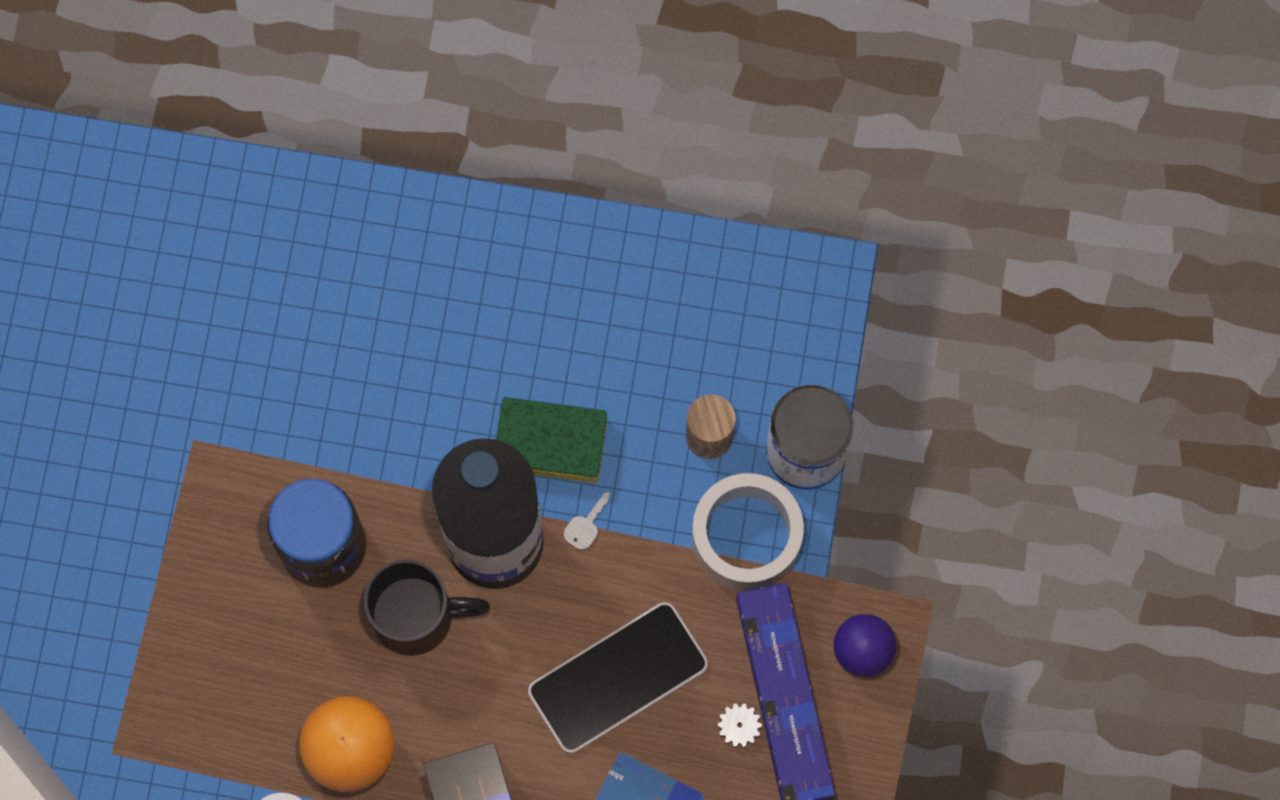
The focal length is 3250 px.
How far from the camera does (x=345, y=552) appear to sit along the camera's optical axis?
286.2 cm

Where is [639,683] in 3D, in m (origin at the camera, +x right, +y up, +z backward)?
(0.000, -0.256, -2.931)

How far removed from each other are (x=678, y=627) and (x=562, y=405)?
0.749ft

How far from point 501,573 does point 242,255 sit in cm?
40.7

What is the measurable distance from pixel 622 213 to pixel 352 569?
422 mm

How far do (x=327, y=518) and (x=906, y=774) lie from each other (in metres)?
1.21

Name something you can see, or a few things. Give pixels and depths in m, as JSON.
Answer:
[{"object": "can", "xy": [809, 437], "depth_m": 2.880}, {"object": "phone", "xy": [617, 677], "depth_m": 2.932}]

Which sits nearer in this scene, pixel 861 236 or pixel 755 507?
pixel 755 507

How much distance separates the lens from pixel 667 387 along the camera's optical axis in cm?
300.4

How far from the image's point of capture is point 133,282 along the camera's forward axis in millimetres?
3026

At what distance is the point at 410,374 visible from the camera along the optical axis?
3006 mm

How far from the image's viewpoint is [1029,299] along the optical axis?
3.99 meters

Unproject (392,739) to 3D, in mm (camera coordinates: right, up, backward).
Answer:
(-219, -301, -2880)

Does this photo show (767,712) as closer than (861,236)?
Yes

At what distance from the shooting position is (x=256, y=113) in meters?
4.04

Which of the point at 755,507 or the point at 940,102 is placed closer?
the point at 755,507

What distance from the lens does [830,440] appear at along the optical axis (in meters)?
2.88

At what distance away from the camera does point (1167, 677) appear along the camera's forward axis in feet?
12.72
